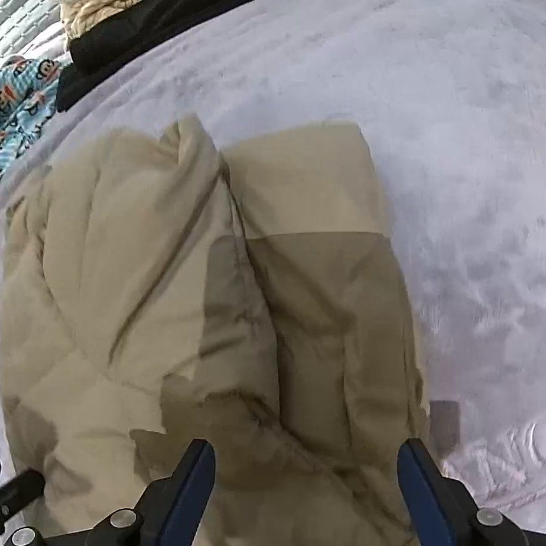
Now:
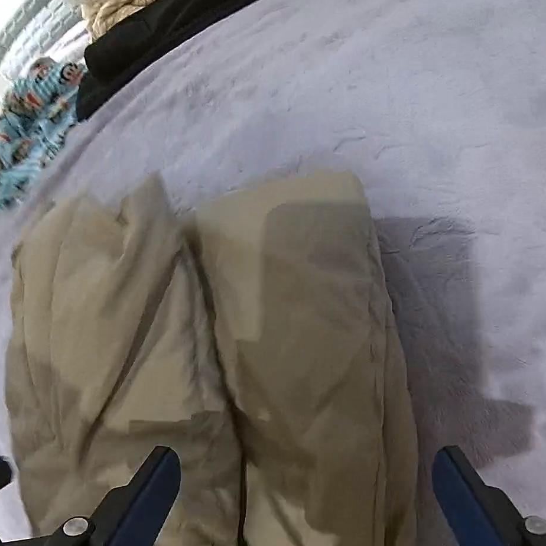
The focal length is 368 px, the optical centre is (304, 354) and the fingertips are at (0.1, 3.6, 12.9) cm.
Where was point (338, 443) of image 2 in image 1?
[372, 302]
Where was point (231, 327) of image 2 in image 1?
[265, 229]
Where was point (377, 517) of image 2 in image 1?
[408, 370]
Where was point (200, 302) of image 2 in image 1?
[235, 214]
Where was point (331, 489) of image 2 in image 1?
[369, 345]
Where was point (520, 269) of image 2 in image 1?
[485, 206]
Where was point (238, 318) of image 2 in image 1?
[273, 222]
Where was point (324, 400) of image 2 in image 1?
[356, 270]
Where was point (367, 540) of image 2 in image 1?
[403, 392]
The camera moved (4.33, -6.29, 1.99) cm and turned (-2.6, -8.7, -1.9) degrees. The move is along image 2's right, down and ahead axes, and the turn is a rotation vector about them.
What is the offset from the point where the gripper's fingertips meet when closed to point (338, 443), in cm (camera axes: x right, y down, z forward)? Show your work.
Match in image 1: (372, 302)
Lens distortion: small
Corrected for the turn = (372, 302) rotated by (2.6, 8.7, 1.9) degrees = (435, 286)
Shift in y = 286 - 443 = -157 px
Pixels from centre = 286 - 354 = -68 px
Depth = (focal length * move down - pixels from centre * move ahead) / shift = (368 * (-6.29) - (-68) * 1.99) / (-157) = (-2314.72 - (-135.32)) / (-157) = -2179.4 / (-157) = 13.9 cm
Right of the camera = (x - centre x) * depth / focal length = (338 - 304) * 13.9 / 368 = 1.3 cm
Down from the camera = (y - centre y) * depth / focal length = (443 - 354) * 13.9 / 368 = 3.4 cm
From the fingertips = (right, down, depth) - fingertips = (1.3, 3.4, 13.9) - (0.1, 3.6, 12.9) = (1.2, -0.2, 1.0) cm
If I closed now, would that point be between the fingertips? maybe
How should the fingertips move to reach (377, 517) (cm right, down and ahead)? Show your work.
Match in image 1: (408, 370)
Lens distortion: too large to triangulate
Estimated depth ≈ 13.6 cm
Right of the camera ≈ 3.0 cm
Down from the camera ≈ 6.6 cm
From the fingertips = (right, down, depth) - fingertips = (3.0, 6.6, 13.6) - (0.1, 3.6, 12.9) = (2.9, 3.0, 0.7) cm
If I closed now, would that point be between the fingertips? no
